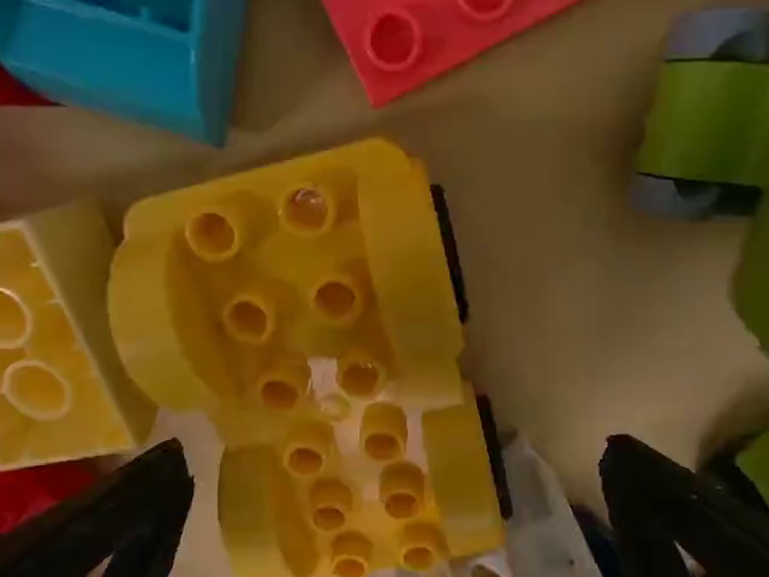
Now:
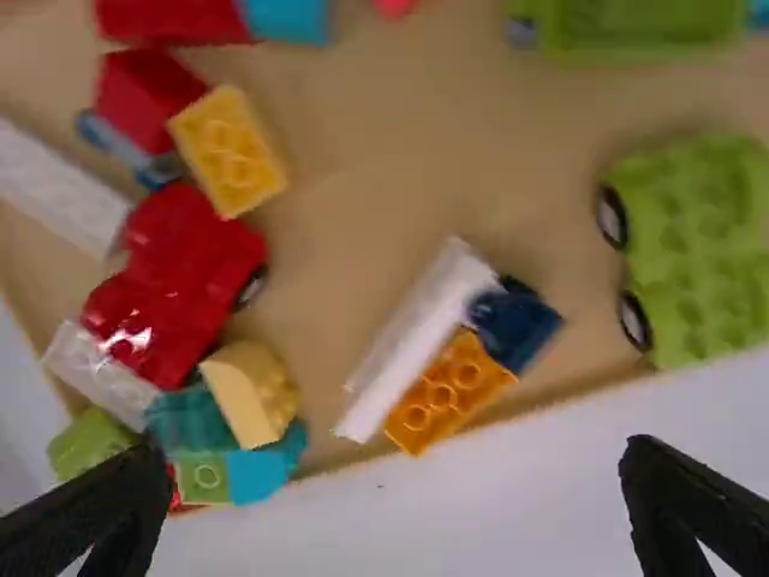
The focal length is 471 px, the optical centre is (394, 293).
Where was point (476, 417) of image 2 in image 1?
out of view
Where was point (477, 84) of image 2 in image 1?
[549, 258]
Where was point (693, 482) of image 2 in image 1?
on the gripper
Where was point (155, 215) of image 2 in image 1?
out of view
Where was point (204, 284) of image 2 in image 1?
out of view
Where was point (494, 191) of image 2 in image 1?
[538, 433]
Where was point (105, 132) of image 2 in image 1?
out of view
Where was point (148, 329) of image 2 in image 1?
out of view
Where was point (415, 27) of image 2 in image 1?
[442, 124]
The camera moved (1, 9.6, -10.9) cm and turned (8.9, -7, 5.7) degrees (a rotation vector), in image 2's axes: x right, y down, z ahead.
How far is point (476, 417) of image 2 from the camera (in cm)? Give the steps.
Match in image 1: out of view, so can't triangulate
Estimated depth ≈ 24.2 cm
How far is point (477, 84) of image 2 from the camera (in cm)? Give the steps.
Match in image 1: (549, 258)
Lens distortion: small
Without the rotation = (549, 258) rotated by (-8.9, 7, -5.7) degrees = (615, 312)
Disparity in y = 312 - 84 = 228 px
Pixels from centre = 312 - 293 = 19 px
Depth = (focal length * move down - pixels from centre * move ahead) / disparity = (471 * 9.6 - 19 * (-10.9)) / 228 = (4521.6 - (-207.1)) / 228 = 4728.7 / 228 = 20.7 cm
